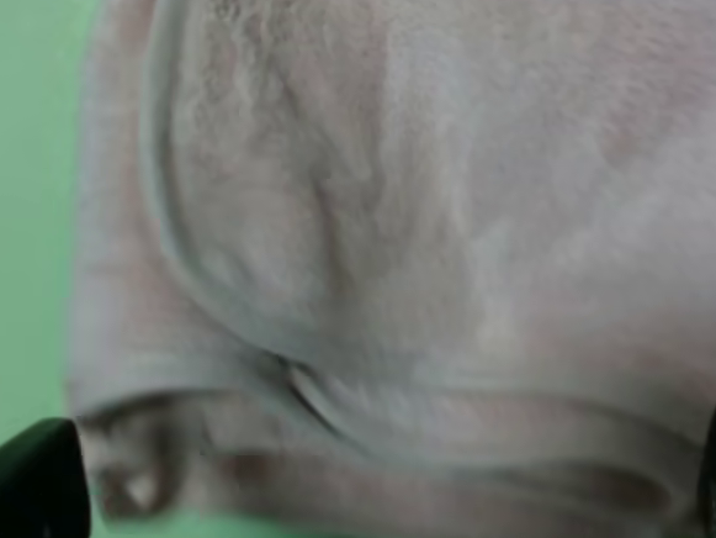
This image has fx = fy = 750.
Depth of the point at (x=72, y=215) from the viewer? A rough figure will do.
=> 214 millimeters
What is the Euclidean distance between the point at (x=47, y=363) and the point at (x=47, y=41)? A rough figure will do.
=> 91 millimeters
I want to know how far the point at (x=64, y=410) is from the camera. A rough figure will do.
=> 215 millimeters
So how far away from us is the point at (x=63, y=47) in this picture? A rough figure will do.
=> 212 millimeters
